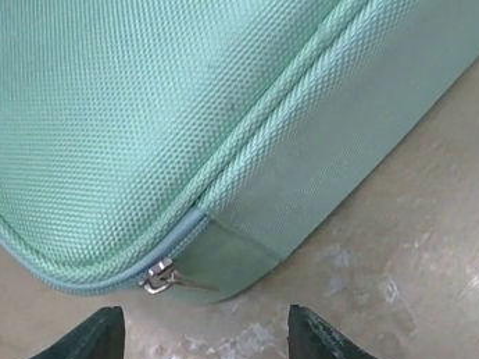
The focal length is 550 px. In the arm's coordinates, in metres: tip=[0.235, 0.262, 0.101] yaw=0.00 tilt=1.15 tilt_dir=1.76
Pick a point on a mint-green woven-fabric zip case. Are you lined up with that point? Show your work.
Mint-green woven-fabric zip case: at (139, 88)
Where the gripper would land if lowered vertically: (286, 341)
Offset right in the picture: about -0.013 m
Offset up in the picture: about 0.064 m
Picture right, in the arm's axes = (cos(yaw), sin(yaw)) = (cos(0.00), sin(0.00)) = (1.000, 0.000)
Picture up, in the arm's axes = (-sin(yaw), cos(yaw)) = (0.000, 1.000)
Move = offset right * picture right + offset up * picture up = -0.013 * (1.000, 0.000) + 0.064 * (0.000, 1.000) = (-0.013, 0.064) m
Target = tip + move = (0.235, 0.262) + (-0.013, 0.064) = (0.222, 0.326) m
Distance to move = sqrt((-0.013)^2 + 0.064^2) = 0.065 m
Lined up (within 0.02 m)? 0.065 >= 0.02, so no
